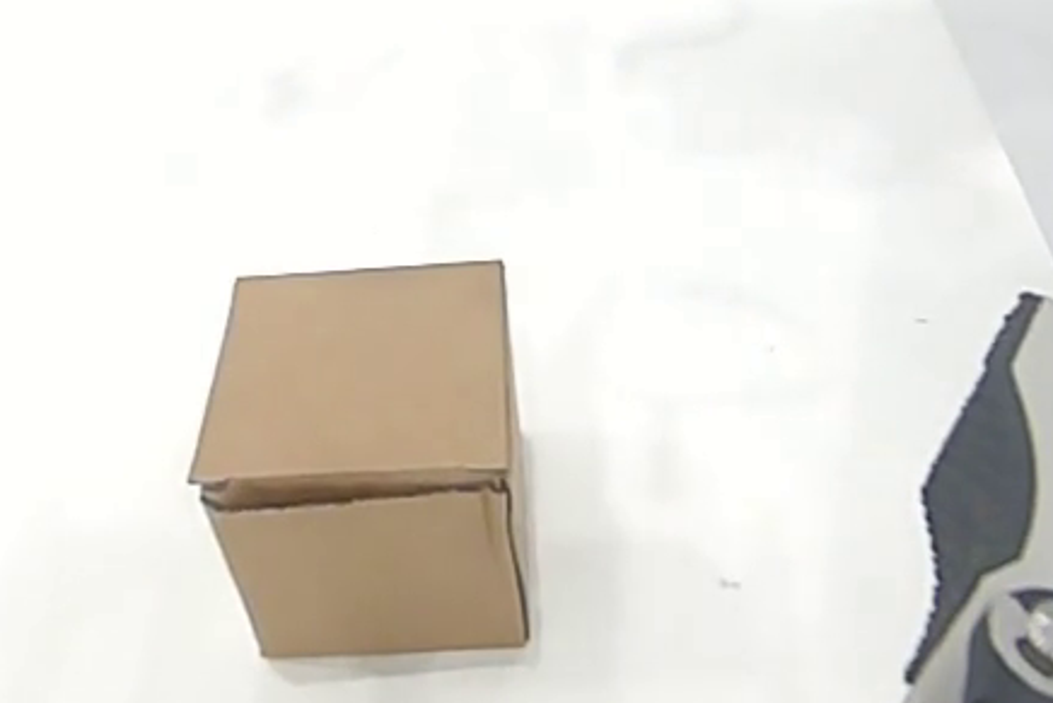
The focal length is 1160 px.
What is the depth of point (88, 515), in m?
0.394
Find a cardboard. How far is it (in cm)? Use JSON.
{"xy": [363, 409], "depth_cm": 30.3}
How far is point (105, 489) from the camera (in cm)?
40.2
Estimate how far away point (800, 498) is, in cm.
36.1
